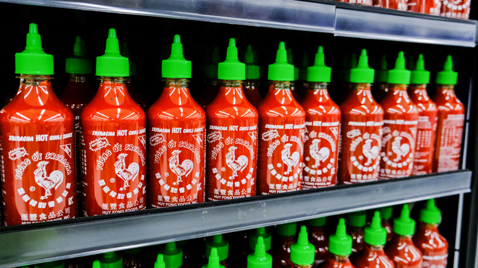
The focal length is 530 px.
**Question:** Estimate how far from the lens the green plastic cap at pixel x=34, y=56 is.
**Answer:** roughly 52.3 cm

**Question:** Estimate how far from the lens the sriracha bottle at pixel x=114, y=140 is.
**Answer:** roughly 55.3 cm

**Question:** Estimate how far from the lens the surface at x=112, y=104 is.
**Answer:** roughly 56.0 cm

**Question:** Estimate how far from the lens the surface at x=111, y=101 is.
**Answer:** roughly 56.2 cm

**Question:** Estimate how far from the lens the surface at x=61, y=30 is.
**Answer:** roughly 72.0 cm

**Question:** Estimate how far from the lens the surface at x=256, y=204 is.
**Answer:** roughly 60.8 cm

